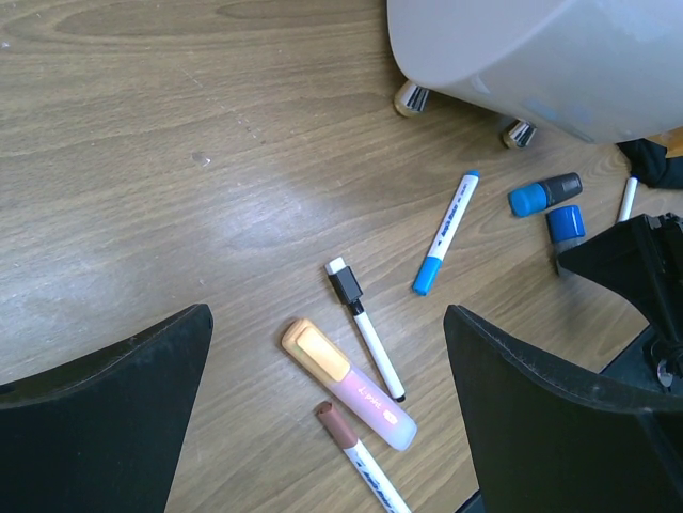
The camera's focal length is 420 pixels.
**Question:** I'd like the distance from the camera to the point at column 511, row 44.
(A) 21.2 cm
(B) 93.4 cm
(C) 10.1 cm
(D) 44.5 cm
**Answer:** (A)

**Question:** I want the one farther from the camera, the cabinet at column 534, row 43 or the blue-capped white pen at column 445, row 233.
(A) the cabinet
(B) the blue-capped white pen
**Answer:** (B)

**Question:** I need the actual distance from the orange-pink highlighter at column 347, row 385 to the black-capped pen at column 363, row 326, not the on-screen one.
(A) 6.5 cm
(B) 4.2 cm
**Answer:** (B)

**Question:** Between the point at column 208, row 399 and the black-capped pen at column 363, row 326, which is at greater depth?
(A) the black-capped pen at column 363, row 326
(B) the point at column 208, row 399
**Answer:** (A)

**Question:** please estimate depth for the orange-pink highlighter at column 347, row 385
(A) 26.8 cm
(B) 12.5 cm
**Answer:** (A)

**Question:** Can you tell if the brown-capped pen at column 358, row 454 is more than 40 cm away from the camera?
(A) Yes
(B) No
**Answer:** (B)

